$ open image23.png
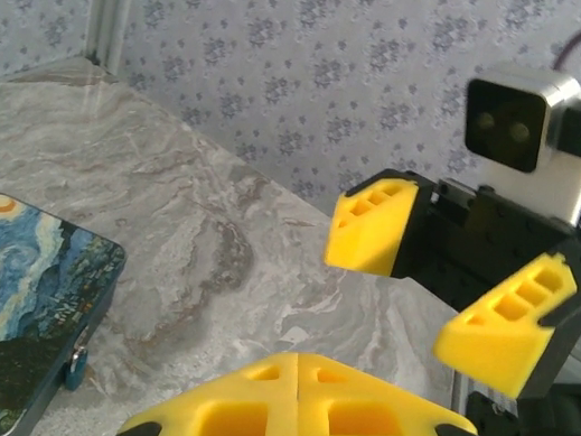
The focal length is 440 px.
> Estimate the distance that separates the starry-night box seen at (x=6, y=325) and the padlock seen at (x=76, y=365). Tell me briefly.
Looks like 6.8 centimeters.
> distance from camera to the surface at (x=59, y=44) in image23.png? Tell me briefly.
67.4 centimeters or so.
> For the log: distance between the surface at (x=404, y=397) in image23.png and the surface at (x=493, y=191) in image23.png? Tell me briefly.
18.7 centimeters or so.
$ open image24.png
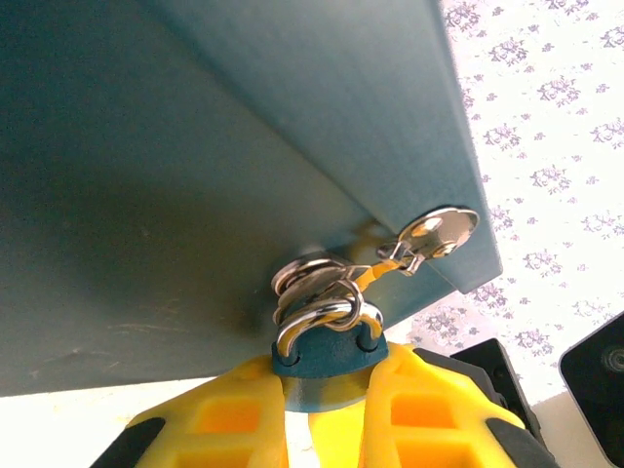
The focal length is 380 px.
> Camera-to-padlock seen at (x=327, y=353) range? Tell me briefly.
Approximately 8.0 centimeters.
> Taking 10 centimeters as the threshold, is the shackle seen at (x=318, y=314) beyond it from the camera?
No.
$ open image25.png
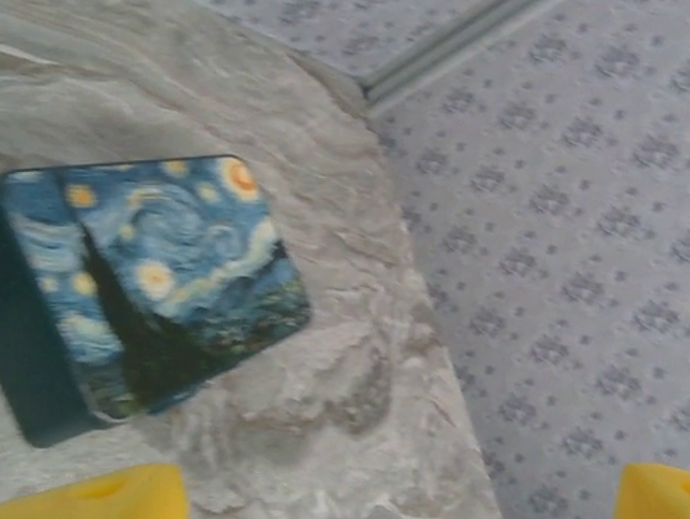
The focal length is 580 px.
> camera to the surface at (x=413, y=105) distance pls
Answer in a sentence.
Its depth is about 81.3 centimeters.
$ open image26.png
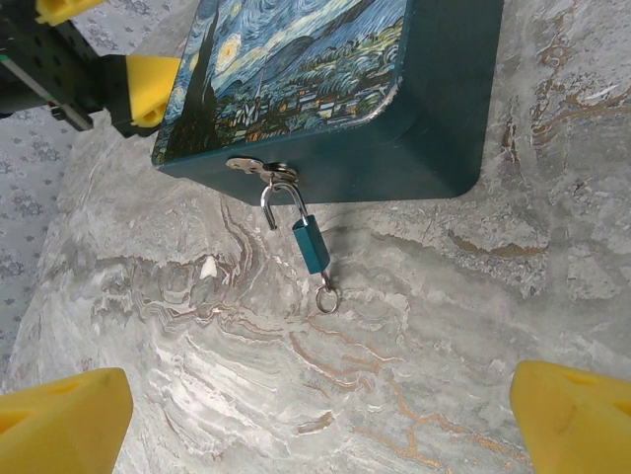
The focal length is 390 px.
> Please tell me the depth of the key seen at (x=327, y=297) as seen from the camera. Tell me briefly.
20.8 centimeters, roughly.
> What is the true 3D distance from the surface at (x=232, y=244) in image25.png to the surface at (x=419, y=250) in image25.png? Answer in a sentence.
It's about 46.6 centimeters.
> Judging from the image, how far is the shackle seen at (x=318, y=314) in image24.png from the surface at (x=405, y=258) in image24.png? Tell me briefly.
Estimated: 1.8 centimeters.
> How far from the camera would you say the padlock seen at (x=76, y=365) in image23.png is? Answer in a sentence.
It's about 34.5 centimeters away.
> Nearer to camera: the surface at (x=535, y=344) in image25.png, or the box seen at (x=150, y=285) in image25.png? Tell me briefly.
The box seen at (x=150, y=285) in image25.png, I think.
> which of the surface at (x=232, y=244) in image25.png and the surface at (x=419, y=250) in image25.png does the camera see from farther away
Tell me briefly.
The surface at (x=419, y=250) in image25.png, I'd say.
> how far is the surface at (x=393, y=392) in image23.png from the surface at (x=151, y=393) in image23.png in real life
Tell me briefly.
Looks like 36.4 centimeters.
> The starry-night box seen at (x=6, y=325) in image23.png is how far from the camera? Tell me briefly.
Approximately 29.9 centimeters.
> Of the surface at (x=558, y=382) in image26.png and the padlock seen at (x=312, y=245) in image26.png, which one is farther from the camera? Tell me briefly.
The padlock seen at (x=312, y=245) in image26.png, by depth.
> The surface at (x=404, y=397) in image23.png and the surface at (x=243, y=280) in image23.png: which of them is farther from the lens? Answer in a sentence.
The surface at (x=243, y=280) in image23.png sits farther back.
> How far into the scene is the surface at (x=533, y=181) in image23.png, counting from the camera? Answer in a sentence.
That's 21.2 centimeters.
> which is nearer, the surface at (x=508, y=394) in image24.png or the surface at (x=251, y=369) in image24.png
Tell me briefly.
Should be the surface at (x=251, y=369) in image24.png.
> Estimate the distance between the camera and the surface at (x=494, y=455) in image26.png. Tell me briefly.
About 13.7 centimeters from the camera.
